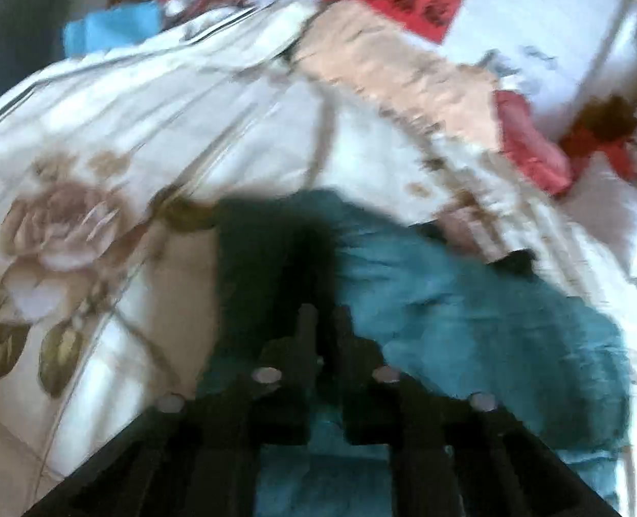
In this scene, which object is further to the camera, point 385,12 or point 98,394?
point 385,12

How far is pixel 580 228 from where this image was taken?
1.982 feet

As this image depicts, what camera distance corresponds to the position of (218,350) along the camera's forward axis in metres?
0.171

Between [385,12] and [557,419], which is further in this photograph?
[385,12]

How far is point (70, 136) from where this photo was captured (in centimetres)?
28.3

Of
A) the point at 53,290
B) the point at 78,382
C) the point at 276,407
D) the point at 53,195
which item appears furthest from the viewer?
the point at 53,195

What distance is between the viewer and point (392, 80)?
29.24 inches

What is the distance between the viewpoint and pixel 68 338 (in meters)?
0.165

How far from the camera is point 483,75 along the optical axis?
88.5 cm

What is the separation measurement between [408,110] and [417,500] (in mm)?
880

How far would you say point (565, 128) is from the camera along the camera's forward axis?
942 mm

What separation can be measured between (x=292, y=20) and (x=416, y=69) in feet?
1.266

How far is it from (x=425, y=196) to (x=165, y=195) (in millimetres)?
327

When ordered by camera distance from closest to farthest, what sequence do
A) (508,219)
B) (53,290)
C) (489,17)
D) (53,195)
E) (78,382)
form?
(78,382)
(53,290)
(53,195)
(508,219)
(489,17)

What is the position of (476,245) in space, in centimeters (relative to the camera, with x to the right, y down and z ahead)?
(20.7, -1.4, 37.6)

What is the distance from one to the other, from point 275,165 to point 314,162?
5.3cm

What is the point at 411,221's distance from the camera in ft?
1.192

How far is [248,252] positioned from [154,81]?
0.436 metres

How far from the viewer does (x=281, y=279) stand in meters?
0.184

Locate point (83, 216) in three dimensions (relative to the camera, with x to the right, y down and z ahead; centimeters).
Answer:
(-21.7, -3.5, 23.0)

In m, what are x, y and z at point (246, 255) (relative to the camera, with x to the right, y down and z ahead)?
(-0.046, -0.002, 0.199)

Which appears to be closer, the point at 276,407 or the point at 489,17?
the point at 276,407

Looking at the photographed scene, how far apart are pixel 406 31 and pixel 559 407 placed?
1172 millimetres
